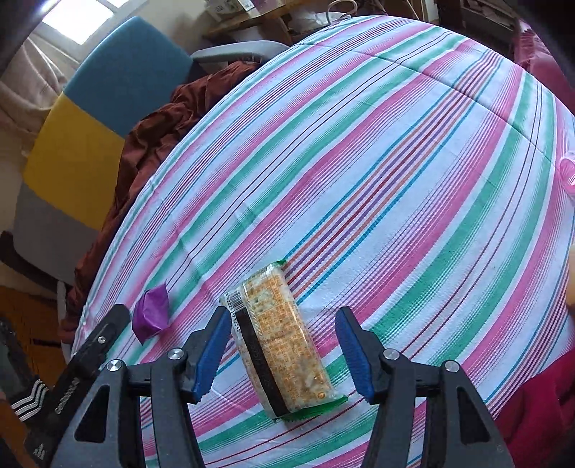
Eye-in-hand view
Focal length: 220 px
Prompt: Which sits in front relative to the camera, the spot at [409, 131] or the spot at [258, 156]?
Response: The spot at [409, 131]

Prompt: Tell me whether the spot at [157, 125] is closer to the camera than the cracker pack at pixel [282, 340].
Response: No

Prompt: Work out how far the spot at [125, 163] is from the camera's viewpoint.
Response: ~363 millimetres

